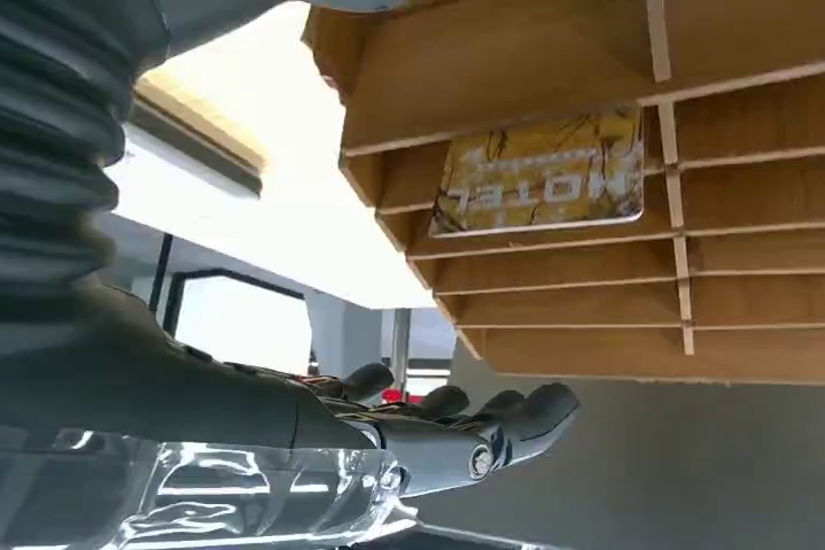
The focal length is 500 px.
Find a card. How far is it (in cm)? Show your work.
Location: (542, 173)
Edges: (441, 179), (643, 161)
Size in the image = √((643 − 441)² + (179 − 161)²) = 203 px
Real size ≈ 5.2 cm
Distance = focal length × real size / size in the image = 500 × 5.2 / 203 = 12.8 cm
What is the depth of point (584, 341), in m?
0.23
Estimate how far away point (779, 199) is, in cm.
14.4
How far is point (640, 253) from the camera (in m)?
0.18
